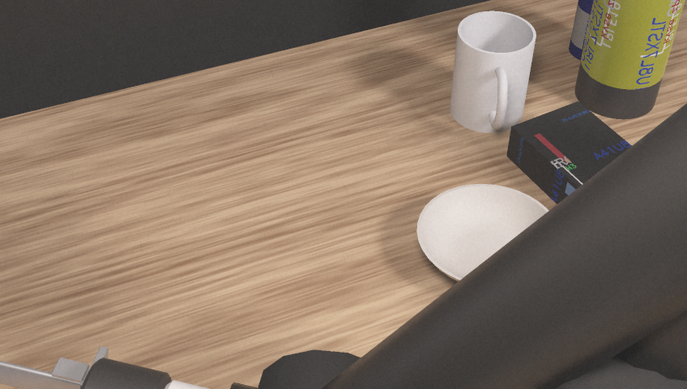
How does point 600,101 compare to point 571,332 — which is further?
point 600,101

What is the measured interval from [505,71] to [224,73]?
32.9cm

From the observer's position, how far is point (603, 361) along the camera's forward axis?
0.472 meters

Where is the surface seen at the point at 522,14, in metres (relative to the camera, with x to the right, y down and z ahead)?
(0.222, -0.224, 1.159)

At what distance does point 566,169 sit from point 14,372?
0.525 m

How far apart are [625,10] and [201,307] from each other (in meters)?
0.502

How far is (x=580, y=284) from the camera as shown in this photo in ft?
1.455

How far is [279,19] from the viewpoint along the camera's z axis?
1.163m

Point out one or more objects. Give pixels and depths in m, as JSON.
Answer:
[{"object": "bowl", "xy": [473, 224], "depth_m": 0.882}]

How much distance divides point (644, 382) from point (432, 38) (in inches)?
27.83

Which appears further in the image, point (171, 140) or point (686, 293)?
point (171, 140)

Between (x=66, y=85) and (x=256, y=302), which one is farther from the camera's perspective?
(x=66, y=85)

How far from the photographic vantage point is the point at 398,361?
0.523 meters

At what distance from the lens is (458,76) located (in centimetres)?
96.8

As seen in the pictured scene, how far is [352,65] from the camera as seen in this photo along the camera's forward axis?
1.078 metres

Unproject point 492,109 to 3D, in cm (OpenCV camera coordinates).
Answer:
(15.4, -8.8, 96.8)

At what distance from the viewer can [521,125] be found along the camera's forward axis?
0.934 m

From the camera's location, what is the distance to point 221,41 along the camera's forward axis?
1.149 meters
